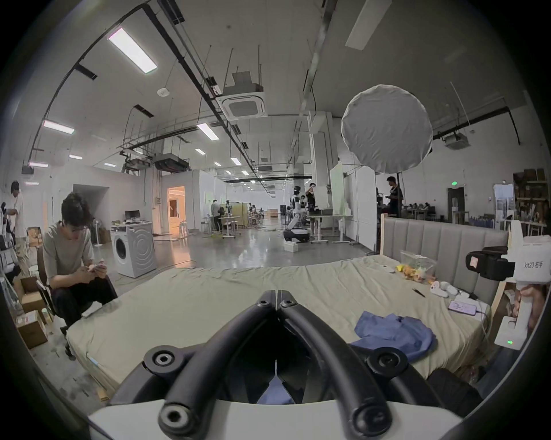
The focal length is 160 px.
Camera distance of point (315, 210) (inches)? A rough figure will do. 179 inches
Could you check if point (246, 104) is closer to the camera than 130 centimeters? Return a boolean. False
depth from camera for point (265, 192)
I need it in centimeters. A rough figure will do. 779 centimeters
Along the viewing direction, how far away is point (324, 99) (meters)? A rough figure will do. 5.02 meters
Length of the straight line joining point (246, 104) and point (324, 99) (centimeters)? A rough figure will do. 391 centimeters
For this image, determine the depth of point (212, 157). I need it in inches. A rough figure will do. 305 inches
